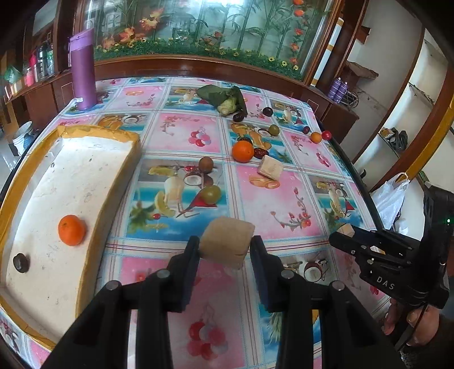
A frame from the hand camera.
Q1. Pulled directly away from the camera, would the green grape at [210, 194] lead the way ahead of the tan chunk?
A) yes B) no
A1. A

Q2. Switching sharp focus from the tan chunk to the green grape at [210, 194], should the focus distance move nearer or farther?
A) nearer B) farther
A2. B

